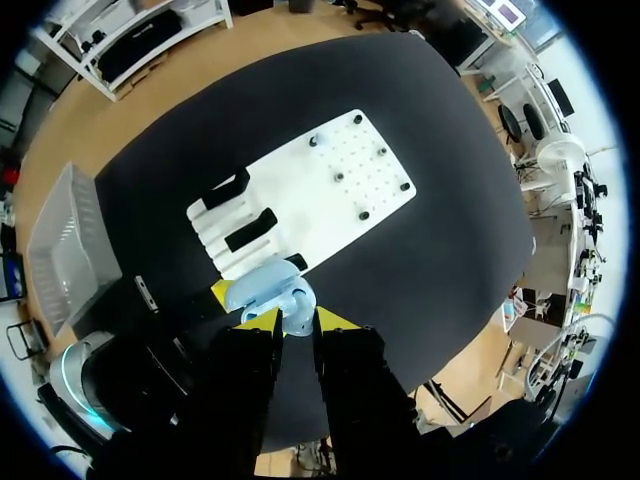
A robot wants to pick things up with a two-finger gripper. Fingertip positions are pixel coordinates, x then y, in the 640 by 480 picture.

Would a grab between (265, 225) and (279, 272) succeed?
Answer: No

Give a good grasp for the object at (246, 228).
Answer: [[249, 213], [267, 243]]

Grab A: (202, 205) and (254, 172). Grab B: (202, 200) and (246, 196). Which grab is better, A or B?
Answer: A

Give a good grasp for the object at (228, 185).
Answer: [[223, 180], [236, 205]]

